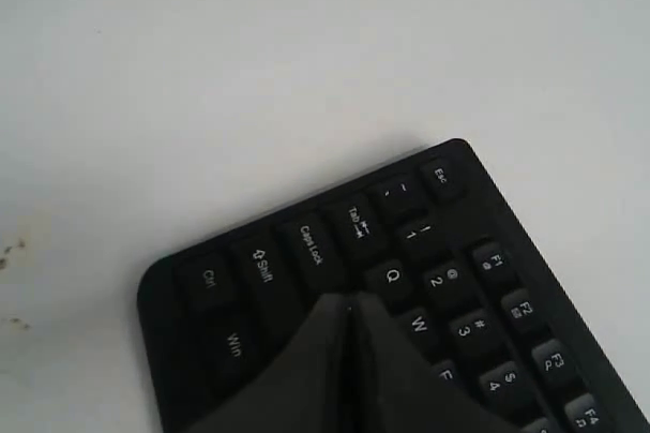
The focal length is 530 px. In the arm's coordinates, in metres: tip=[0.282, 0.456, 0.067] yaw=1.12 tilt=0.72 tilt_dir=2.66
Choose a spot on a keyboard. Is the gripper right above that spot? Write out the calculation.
Keyboard: pixel (422, 233)
Where the gripper would land: (334, 378)
Offset right in the picture ≈ 0.031 m
Offset up in the picture ≈ 0.051 m
Picture right, in the arm's axes = (cos(yaw), sin(yaw)) = (cos(1.12), sin(1.12)) = (0.436, 0.900)
Picture up, in the arm's axes = (-sin(yaw), cos(yaw)) = (-0.900, 0.436)
Move = offset right × picture right + offset up × picture up = 0.031 × (0.436, 0.900) + 0.051 × (-0.900, 0.436) = (-0.032, 0.050) m
New position = tip + move = (0.282, 0.456) + (-0.032, 0.050) = (0.250, 0.506) m
Distance to move = √((-0.032)² + 0.050²) = 0.059 m
Lined up (within 0.02 m)? 0.059 ≥ 0.02, so no
